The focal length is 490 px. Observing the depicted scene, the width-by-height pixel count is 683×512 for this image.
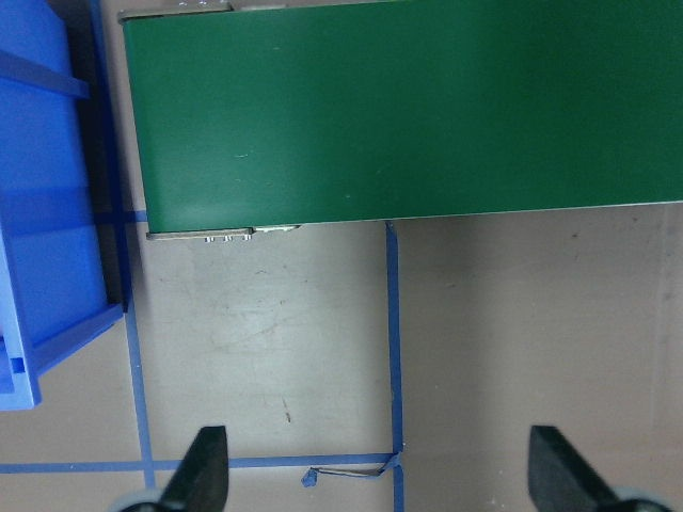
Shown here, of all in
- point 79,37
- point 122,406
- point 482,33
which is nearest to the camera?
point 482,33

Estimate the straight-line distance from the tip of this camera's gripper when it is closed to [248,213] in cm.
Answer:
24.0

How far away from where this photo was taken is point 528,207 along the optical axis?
0.365 meters

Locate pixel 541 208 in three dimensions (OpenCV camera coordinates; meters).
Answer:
(0.145, -0.037, 0.365)

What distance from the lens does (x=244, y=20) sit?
0.345 meters

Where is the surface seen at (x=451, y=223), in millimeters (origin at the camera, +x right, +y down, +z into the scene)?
(95, -31, 436)

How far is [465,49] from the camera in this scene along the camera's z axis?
34.9cm

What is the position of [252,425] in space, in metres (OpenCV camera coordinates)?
(-0.087, 0.159, 0.470)

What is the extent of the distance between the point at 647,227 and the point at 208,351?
40.9 cm

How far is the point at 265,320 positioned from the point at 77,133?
0.223 m

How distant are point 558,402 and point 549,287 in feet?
0.368

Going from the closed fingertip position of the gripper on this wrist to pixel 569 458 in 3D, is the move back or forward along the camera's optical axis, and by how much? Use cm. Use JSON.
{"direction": "back", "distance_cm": 3.7}

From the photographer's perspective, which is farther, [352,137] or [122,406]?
[122,406]

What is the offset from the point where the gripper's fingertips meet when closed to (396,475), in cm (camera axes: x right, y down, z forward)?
(3.8, 15.2, 31.6)

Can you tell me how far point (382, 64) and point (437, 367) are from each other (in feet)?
0.881

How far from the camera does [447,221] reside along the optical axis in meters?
0.436

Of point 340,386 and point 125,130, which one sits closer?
point 125,130

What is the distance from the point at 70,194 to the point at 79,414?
215mm

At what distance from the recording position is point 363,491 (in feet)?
1.575

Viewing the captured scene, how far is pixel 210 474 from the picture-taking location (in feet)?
0.419

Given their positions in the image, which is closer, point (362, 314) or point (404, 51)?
point (404, 51)

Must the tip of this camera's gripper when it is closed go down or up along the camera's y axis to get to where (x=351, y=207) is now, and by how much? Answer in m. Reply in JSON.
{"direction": "up", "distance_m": 0.095}

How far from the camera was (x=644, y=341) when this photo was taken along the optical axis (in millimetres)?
453

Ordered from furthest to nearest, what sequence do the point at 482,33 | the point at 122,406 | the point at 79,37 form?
the point at 122,406
the point at 79,37
the point at 482,33

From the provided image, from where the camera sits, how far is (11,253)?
0.308 meters

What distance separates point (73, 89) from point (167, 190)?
12.1cm

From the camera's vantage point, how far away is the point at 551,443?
13.2cm
